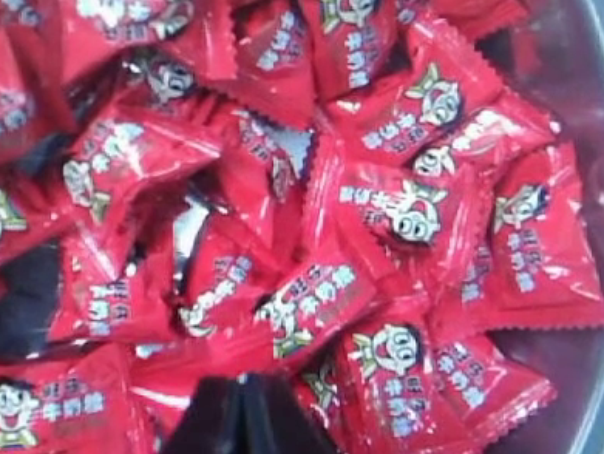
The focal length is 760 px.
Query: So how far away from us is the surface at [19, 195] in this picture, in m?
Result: 0.161 m.
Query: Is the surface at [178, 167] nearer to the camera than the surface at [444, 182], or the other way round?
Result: The surface at [178, 167].
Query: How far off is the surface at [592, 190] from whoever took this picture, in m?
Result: 0.191 m.
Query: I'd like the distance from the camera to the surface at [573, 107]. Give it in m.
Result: 0.189 m.
